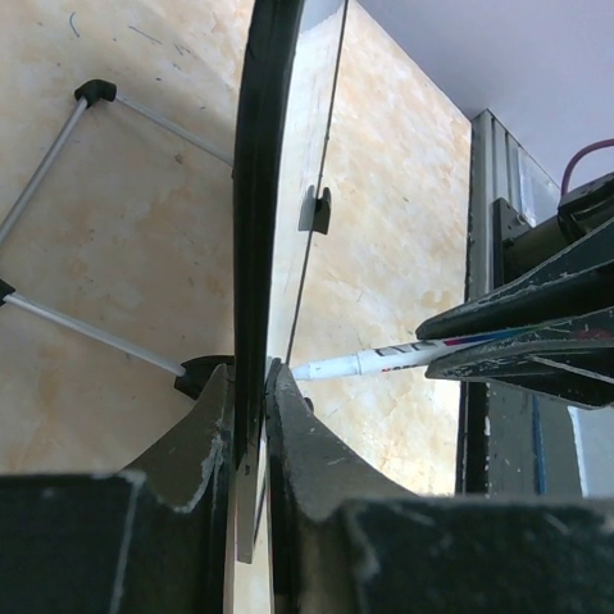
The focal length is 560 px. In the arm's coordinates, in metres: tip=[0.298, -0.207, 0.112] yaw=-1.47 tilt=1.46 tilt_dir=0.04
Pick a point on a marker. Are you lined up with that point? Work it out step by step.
Marker: at (406, 355)
Where the gripper would land if lowered vertically: (113, 474)
Gap right in the image ≈ 0.079 m
Gap up in the image ≈ 0.036 m
Image right, in the arm's axes = (cos(yaw), sin(yaw)) = (cos(-1.47), sin(-1.47)) = (0.101, -0.995)
Image up, in the arm's axes = (-sin(yaw), cos(yaw)) = (0.995, 0.101)
Move = gap right × image right + gap up × image up = 0.079 × (0.101, -0.995) + 0.036 × (0.995, 0.101) = (0.044, -0.075) m
New position = tip + move = (0.298, -0.207) + (0.044, -0.075) = (0.342, -0.282) m
Length of the move = √(0.044² + (-0.075)²) = 0.087 m
Lined up (within 0.02 m)? 0.087 ≥ 0.02, so no
